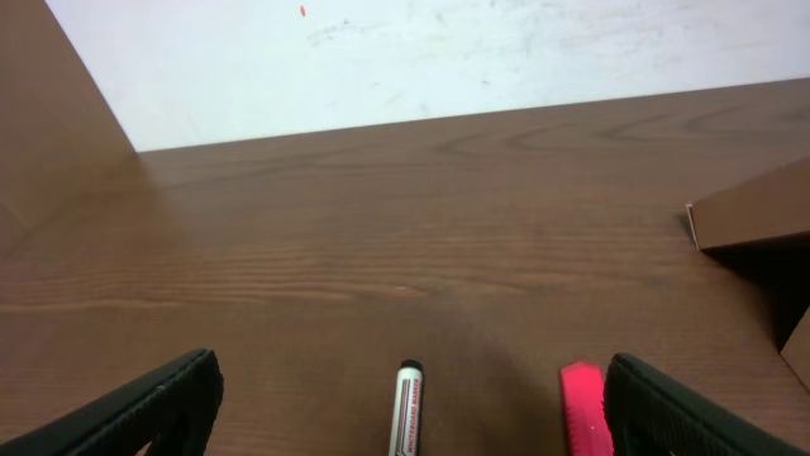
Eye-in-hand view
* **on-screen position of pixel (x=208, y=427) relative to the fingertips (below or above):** below
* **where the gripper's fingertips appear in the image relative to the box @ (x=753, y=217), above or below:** below
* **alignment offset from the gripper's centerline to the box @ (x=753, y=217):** right by 21.9 cm / down by 3.4 cm
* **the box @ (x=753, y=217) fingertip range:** 27.5 cm
